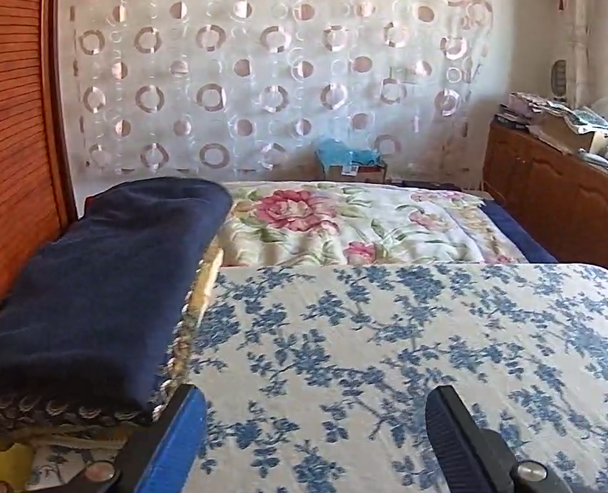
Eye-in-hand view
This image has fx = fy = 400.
Depth-wise, the blue-flowered bedspread @ [386, 364] or the point at [590, 271]: which comes first? Use a full sentence.
Of the blue-flowered bedspread @ [386, 364] and the point at [590, 271], the shallower in depth is the blue-flowered bedspread @ [386, 364].
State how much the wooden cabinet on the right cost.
I can't tell its price from the photo.
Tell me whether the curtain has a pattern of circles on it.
Yes, it has circles.
Between the blue-flowered bedspread @ [386, 364] and the point at [286, 413], what's the distance in centimeters? Use a full sentence.
The estimated distance from the point at [286, 413] to the blue-flowered bedspread @ [386, 364] is 9.3 cm.
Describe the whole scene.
This is a bedroom seen from over a bed, with two dark gripper fingers at the bottom edge. Floral bedding covers the bed, and a folded dark blue cloth is piled on the left. Behind it hangs a pale curtain, and a wooden cabinet with papers and other items on top stands at the right.
Is the point at [467, 147] located more distant from the camera compared to the folded navy cloth @ [101, 300]?
Yes
